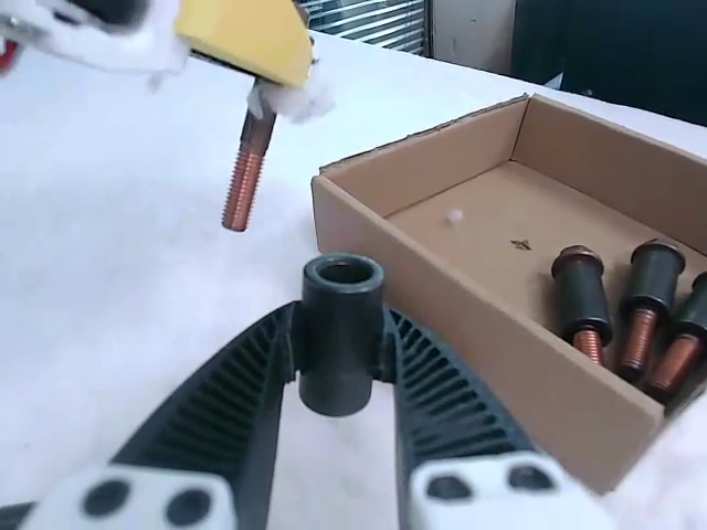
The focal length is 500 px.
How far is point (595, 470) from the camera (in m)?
0.15
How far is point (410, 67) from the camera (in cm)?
47.5
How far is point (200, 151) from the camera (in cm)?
36.1
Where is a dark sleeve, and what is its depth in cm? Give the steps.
Pixel: (343, 347)
Endpoints: (343, 254), (343, 415)
Apparent size = 415 - 254 = 161 px
True size ≈ 4.0 cm
Distance = focal length × true size / apparent size = 500 × 4.0 / 161 = 12.4 cm
